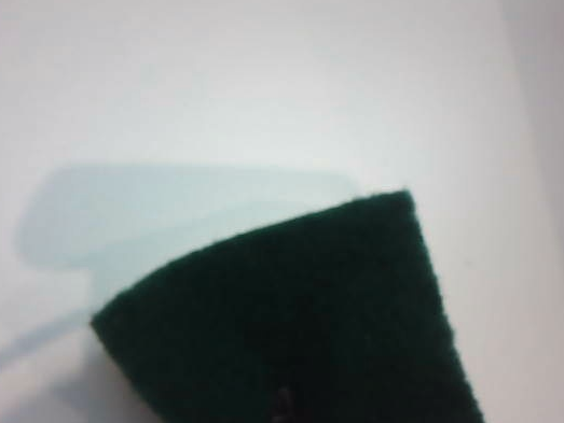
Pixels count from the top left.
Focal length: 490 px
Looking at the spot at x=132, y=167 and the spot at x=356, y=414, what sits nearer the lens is the spot at x=356, y=414.
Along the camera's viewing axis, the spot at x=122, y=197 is 119 mm out.
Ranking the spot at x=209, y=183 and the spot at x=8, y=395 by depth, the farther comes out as the spot at x=209, y=183.
